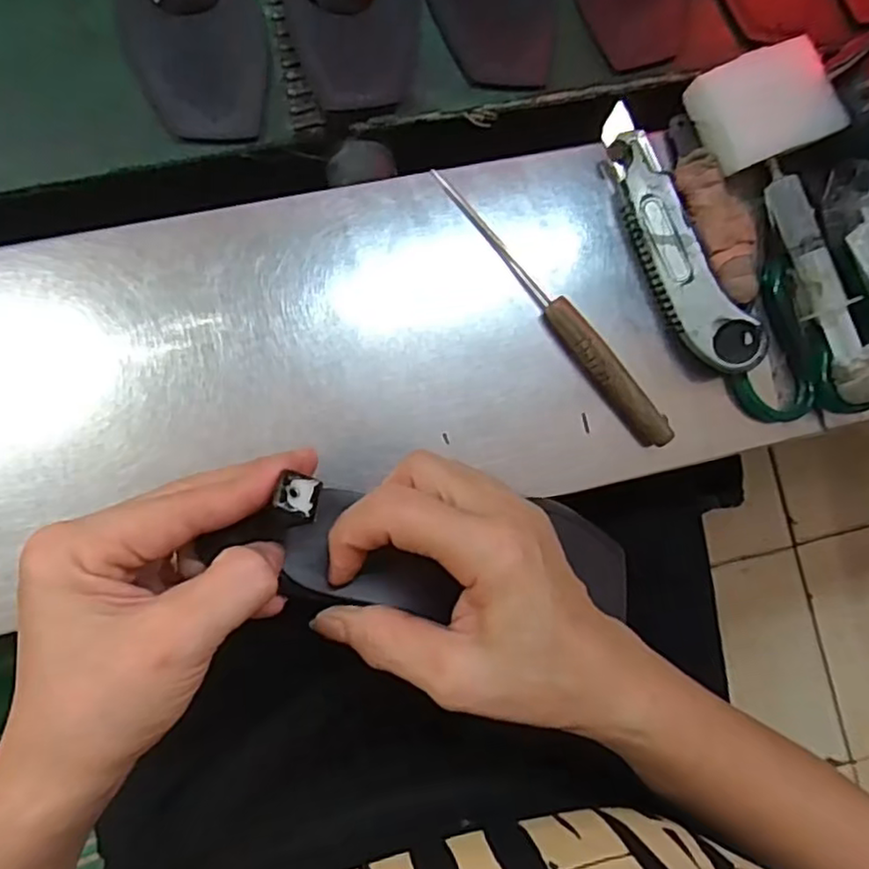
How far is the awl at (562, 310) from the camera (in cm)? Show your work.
Opposite edges: (439, 172), (661, 447)
True span parallel to the image plane ~ 19.8 cm
Apparent span = sqrt((661 - 439)**2 + (447 - 172)**2) = 353 px
Focal length ~ 670 px
Distance from the camera = focal length * true span / apparent span = 670 * 19.8 / 353 = 37.6 cm
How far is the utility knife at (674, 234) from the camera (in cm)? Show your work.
Opposite edges: (601, 129), (746, 371)
True span parallel to the image plane ~ 15.8 cm
Apparent span = sqrt((746 - 601)**2 + (371 - 129)**2) = 282 px
Distance from the camera = focal length * true span / apparent span = 670 * 15.8 / 282 = 37.5 cm
